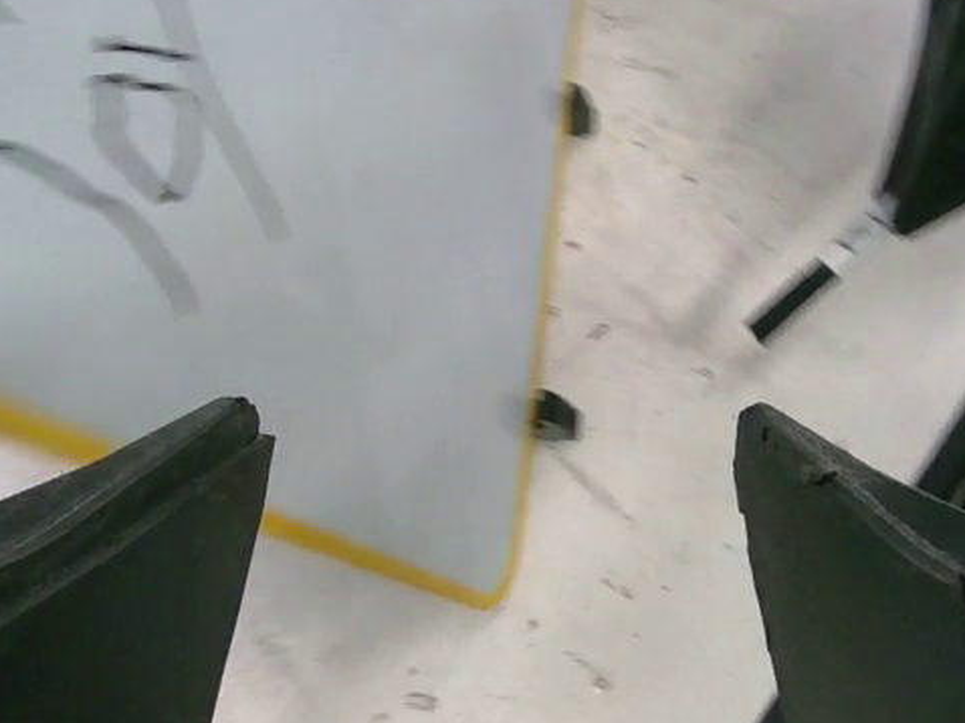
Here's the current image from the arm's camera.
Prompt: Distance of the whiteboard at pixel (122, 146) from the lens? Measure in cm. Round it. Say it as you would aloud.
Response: Seventeen centimetres.

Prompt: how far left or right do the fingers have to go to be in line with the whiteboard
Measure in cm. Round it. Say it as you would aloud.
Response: Seven centimetres to the left.

